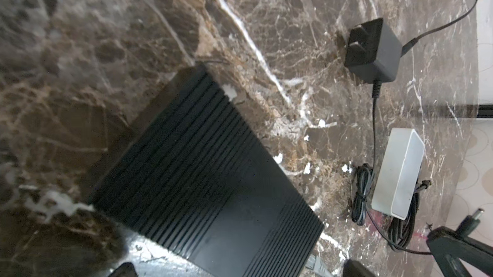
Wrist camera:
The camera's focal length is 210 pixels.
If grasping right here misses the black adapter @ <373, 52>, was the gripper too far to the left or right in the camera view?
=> left
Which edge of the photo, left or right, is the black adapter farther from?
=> left
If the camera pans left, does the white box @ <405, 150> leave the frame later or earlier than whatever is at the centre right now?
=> earlier
